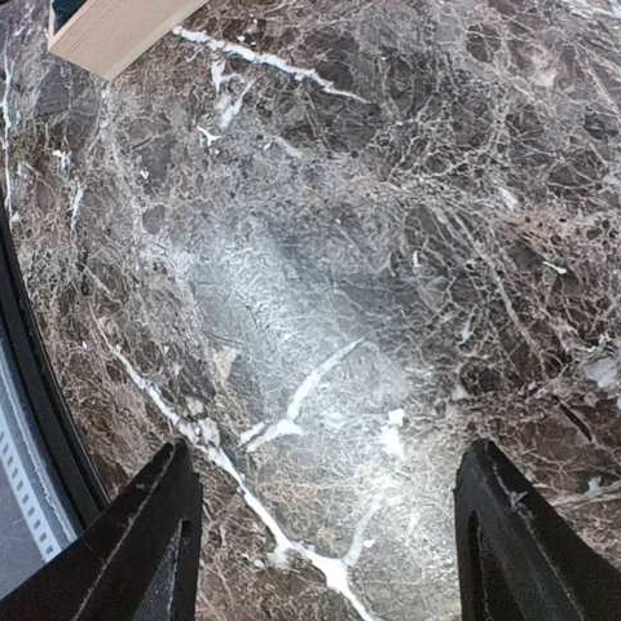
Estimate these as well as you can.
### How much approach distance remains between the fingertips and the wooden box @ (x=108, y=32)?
20.7 centimeters.

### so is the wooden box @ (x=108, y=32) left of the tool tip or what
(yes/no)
Yes.

